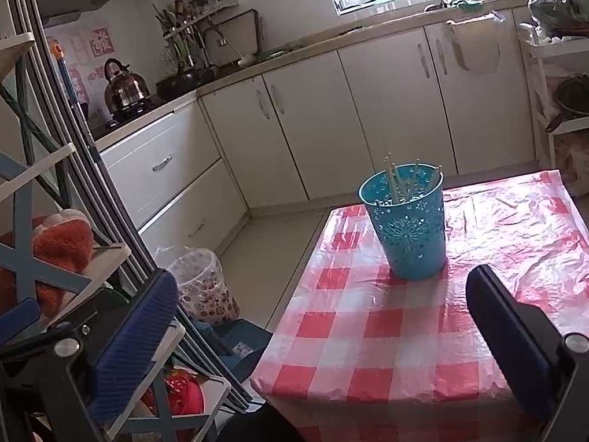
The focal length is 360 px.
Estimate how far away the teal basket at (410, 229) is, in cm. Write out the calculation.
Real size ≈ 11.0 cm
Edges: (373, 226), (444, 223)
Size in pixels = √((444 - 373)² + (226 - 223)²) = 71 px
Distance = focal length · real size / size in pixels = 360 · 11.0 / 71 = 55.8 cm
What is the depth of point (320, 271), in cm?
65.6
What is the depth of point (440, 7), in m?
1.495
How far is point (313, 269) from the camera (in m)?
0.664
